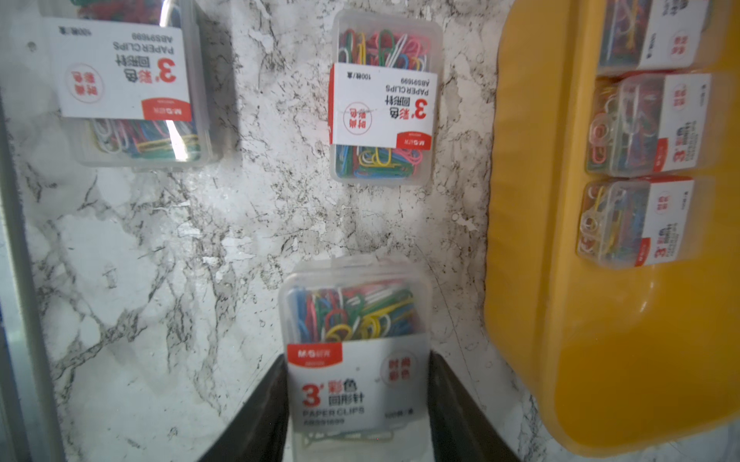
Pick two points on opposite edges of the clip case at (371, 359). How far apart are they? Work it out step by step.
Physical size ≈ 4.7 cm
Opposite edges: (287, 363), (428, 357)
Size in the image = √((428 − 287)² + (363 − 357)²) = 141 px
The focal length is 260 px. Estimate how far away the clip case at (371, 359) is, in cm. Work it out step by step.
Distance = focal length × physical size / size in the image = 260 × 4.7 / 141 = 8.7 cm
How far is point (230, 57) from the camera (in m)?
0.130
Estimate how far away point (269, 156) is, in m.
0.142
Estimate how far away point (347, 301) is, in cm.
8.4
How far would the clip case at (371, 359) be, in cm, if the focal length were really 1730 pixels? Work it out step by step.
Distance = focal length × physical size / size in the image = 1730 × 4.7 / 141 = 57.7 cm
